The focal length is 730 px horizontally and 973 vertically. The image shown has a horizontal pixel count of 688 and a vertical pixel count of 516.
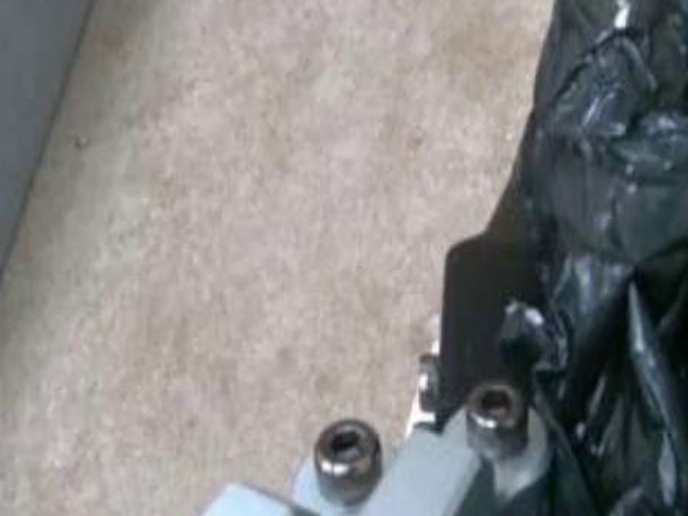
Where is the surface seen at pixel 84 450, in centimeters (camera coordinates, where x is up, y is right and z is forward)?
(-10.3, -18.2, 56.3)

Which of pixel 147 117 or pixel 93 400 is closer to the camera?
pixel 93 400

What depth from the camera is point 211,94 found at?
0.681 metres

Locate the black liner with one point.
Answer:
[643,142]

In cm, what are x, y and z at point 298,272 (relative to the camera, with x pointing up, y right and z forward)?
(-0.9, -3.2, 56.8)

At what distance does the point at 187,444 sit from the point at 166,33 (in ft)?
1.090

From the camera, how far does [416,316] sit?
52.6 cm

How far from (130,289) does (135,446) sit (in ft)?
0.343

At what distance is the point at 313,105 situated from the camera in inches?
25.12

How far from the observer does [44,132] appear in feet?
2.328

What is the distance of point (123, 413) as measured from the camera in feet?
1.857

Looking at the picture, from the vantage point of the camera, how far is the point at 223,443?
0.528 m

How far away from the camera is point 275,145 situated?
632 mm

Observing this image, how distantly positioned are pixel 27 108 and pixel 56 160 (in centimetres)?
4.1

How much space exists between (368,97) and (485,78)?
0.325 feet

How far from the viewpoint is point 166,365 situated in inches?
22.50

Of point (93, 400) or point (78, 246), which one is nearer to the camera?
point (93, 400)

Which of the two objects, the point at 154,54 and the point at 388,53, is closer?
the point at 388,53
